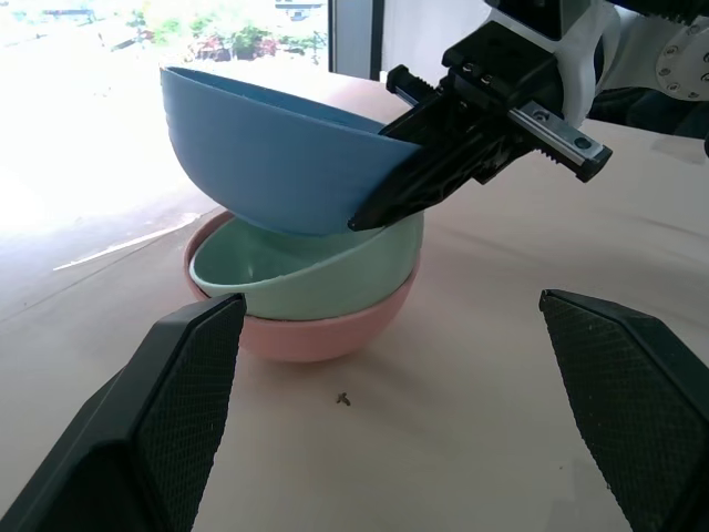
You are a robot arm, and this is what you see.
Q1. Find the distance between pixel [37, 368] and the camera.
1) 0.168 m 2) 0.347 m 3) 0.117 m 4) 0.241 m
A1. 4

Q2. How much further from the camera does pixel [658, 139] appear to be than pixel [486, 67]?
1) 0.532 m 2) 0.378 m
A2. 2

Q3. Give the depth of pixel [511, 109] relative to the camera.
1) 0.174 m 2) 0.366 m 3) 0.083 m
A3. 1

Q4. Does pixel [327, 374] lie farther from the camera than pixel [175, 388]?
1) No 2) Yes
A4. 2

